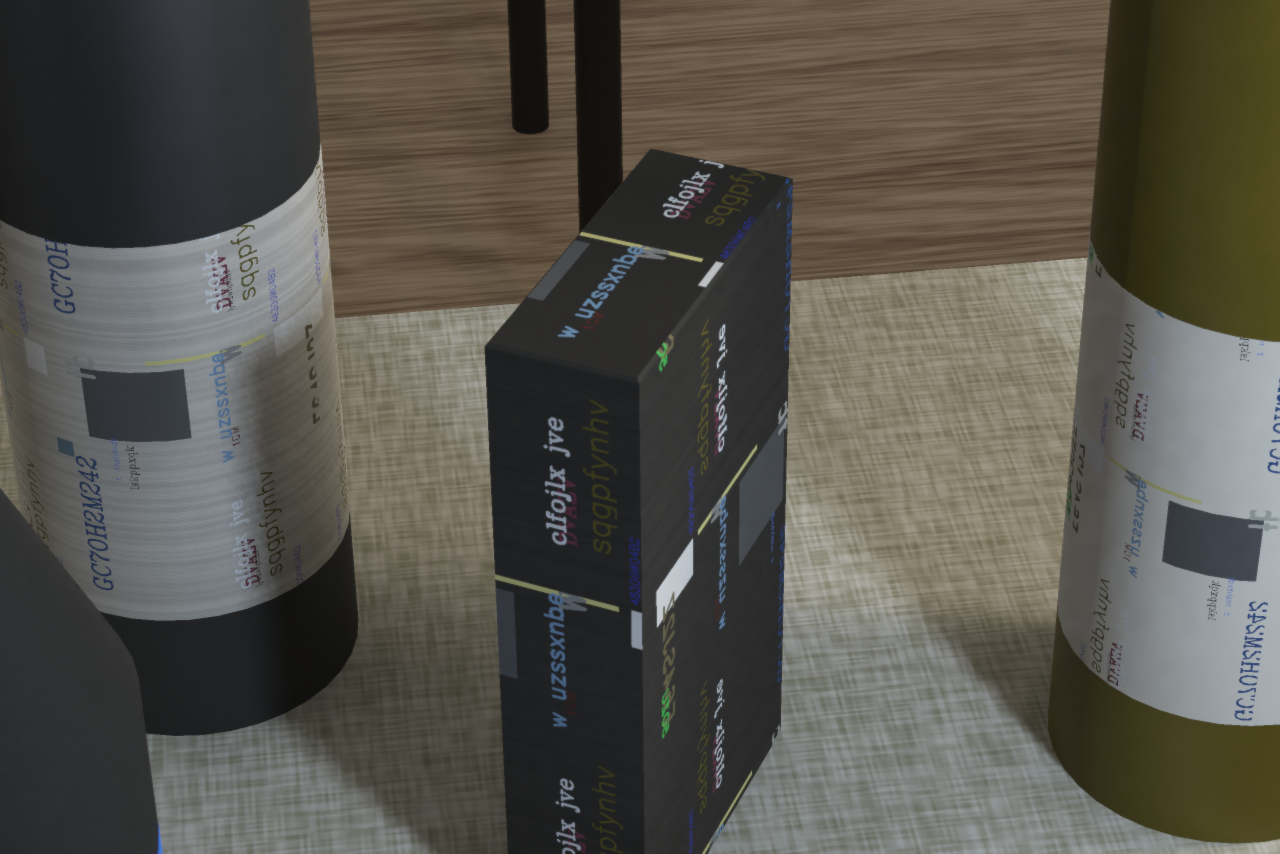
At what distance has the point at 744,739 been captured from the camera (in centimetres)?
80.3

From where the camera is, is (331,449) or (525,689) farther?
(331,449)

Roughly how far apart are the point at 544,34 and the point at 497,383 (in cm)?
162.3

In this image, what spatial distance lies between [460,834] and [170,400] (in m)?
0.136

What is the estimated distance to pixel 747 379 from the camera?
2.414 feet

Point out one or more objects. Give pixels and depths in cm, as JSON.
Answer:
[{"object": "box", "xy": [644, 514], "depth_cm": 68.8}]

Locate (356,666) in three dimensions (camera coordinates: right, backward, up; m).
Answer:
(-0.079, -0.859, -0.066)

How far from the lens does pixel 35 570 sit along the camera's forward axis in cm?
54.0

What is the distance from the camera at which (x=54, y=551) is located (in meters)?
0.814

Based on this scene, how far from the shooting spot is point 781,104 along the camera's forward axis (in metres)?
2.353

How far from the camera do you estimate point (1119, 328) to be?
73.4 centimetres

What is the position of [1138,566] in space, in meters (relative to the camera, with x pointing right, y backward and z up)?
(0.122, -0.761, -0.034)

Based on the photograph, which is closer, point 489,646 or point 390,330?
point 489,646

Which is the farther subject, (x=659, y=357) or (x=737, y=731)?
(x=737, y=731)

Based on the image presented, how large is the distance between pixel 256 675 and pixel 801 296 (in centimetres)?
26.1

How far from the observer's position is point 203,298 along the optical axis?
0.759 m

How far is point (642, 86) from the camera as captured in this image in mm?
2378

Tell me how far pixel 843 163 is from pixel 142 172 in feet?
5.167
